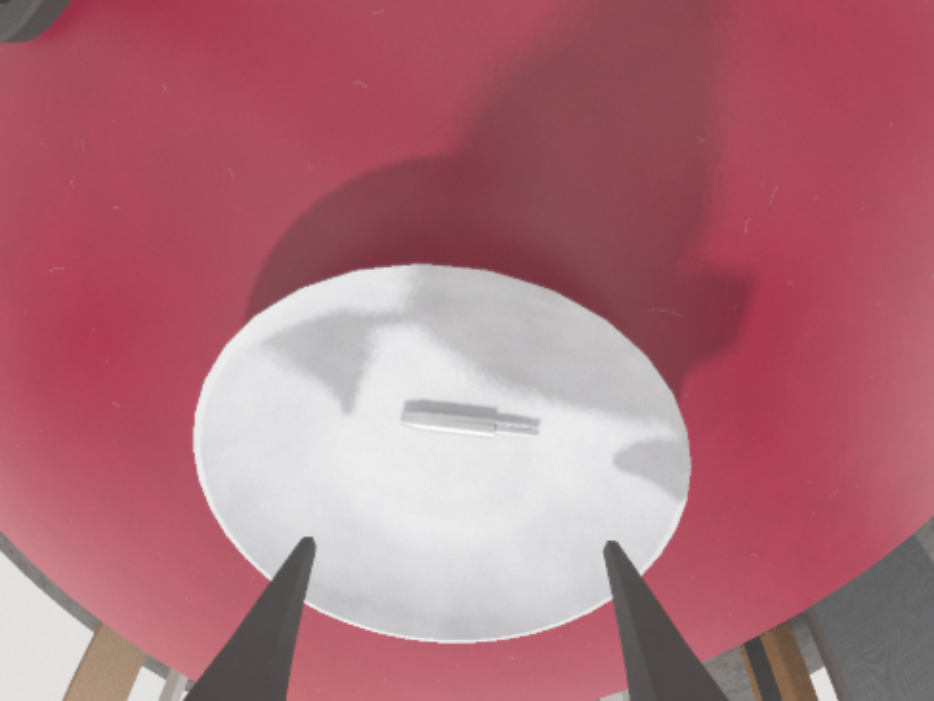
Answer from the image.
How distant is the bowl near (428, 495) from the gripper fingertips? Use cm. Format: JSON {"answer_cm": 5.1}
Follow the gripper's pointing line: does it get within 2.6 cm of pixel (621, 444)? Format: JSON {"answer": false}
Could you work out how far sideways the hand must move to line up with the plug? Use cm. Format: JSON Use signs: + is right. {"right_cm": 0.1}
Relative to the gripper, how far over to the left or right is pixel (629, 505)? Use cm. Format: JSON Use signs: + is right. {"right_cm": 6.9}
how far till the fingertips are even with the plug
Use cm. Format: JSON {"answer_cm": 3.9}
